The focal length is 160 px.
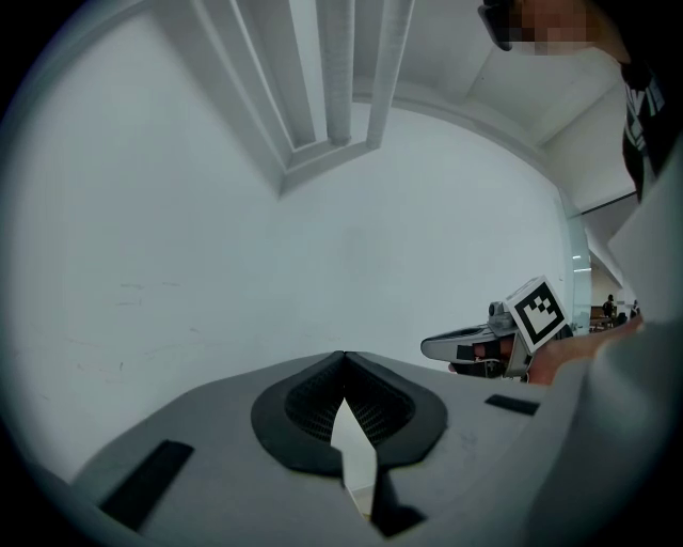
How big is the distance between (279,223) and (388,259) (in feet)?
1.967

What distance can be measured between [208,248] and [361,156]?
917 millimetres

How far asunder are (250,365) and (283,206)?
0.844 metres

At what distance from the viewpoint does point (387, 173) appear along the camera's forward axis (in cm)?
81.9

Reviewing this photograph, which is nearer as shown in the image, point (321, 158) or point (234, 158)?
point (234, 158)

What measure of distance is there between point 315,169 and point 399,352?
1089 mm

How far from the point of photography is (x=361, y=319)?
0.739 m

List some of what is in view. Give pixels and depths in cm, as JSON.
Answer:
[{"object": "white wall", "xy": [212, 266], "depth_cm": 44.2}]

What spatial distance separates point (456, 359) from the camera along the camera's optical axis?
0.179 metres

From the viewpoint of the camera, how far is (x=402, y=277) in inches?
29.70

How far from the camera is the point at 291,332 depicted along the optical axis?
745 mm

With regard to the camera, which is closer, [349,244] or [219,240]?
[219,240]

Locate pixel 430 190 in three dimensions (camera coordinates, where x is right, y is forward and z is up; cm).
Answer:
(50.4, 80.1, 47.0)

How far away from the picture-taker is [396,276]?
2.481 ft

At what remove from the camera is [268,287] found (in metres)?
0.772

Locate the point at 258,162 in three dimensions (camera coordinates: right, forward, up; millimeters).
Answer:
(-365, 576, 478)

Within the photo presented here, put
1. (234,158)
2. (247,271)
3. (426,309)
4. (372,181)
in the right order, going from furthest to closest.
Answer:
(372,181), (426,309), (247,271), (234,158)

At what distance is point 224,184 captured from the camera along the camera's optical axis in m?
0.425
